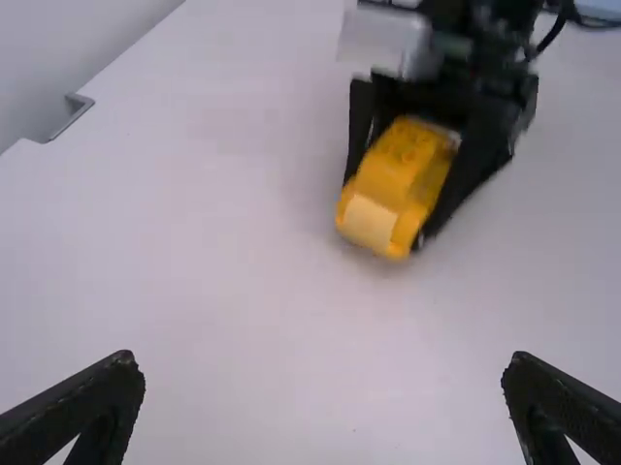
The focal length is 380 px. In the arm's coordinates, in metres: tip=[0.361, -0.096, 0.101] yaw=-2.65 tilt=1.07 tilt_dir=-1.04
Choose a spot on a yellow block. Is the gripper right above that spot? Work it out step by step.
Yellow block: pixel (389, 199)
Where the gripper would land: (341, 440)
Error right in the picture ≈ 0.036 m
Error up in the picture ≈ 0.119 m
Picture right, in the arm's axes = (cos(yaw), sin(yaw)) = (cos(-2.65), sin(-2.65)) = (-0.882, -0.472)
Picture up, in the arm's axes = (-sin(yaw), cos(yaw)) = (0.472, -0.882)
Move = error right · picture right + error up · picture up = 0.036 · (-0.882, -0.472) + 0.119 · (0.472, -0.882) = (0.024, -0.122) m
Goal = tip + move = (0.361, -0.096) + (0.024, -0.122) = (0.385, -0.218) m
Length of the move = √(0.024² + (-0.122)²) = 0.124 m
Lined up (within 0.02 m)? 0.124 ≥ 0.02, so no
